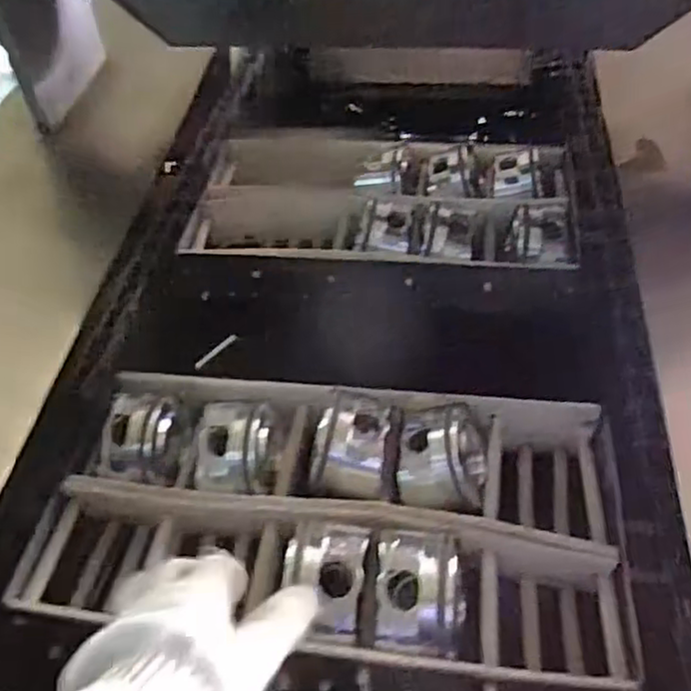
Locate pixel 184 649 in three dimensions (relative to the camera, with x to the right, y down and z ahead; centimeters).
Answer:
(-7.4, 13.9, 31.8)

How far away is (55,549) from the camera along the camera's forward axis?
20.54 inches

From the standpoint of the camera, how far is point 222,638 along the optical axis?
1.077ft

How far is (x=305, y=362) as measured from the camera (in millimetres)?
761

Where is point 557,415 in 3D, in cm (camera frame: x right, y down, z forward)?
(17.8, 5.9, 58.4)

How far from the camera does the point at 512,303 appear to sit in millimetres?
691

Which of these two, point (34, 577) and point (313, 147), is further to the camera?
point (313, 147)

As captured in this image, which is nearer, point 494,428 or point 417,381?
point 494,428

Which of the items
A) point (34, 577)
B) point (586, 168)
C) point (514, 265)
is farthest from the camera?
point (586, 168)

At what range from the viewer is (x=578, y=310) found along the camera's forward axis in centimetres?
68.2

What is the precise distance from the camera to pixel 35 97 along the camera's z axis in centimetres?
67.8

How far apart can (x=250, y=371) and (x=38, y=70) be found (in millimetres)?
365

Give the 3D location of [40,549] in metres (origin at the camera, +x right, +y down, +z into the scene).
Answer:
(-0.227, 0.152, 0.519)

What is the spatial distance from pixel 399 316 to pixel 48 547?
0.388m

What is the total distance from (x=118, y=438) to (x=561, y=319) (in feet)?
1.390

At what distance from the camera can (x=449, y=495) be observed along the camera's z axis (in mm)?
512

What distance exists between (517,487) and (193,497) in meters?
0.263

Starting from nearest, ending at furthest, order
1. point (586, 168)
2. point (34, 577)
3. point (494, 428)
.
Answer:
point (34, 577) < point (494, 428) < point (586, 168)

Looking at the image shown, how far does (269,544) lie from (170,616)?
17.9cm

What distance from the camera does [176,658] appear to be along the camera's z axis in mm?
318

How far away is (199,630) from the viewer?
1.072ft

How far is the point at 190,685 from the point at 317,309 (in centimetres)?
48.2

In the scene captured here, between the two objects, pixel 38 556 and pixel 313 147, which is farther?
pixel 313 147
